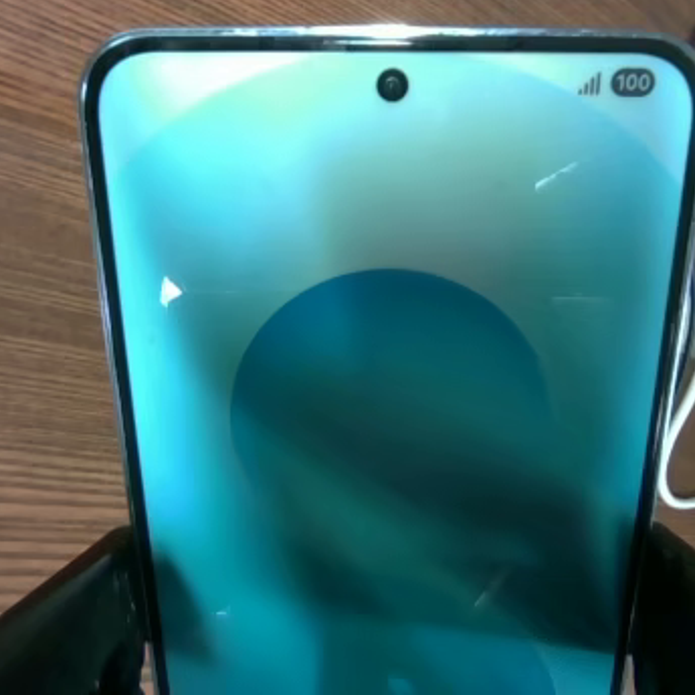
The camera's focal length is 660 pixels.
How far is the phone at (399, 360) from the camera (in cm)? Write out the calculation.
True span ≈ 7.2 cm
Edge pixels: (112, 360), (675, 360)
Span in pixels = 675 - 112 = 563 px
Distance = focal length · true span / span in pixels = 660 · 7.2 / 563 = 8.4 cm
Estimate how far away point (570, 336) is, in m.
0.082
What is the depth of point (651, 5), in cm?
33.4
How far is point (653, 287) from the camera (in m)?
0.079
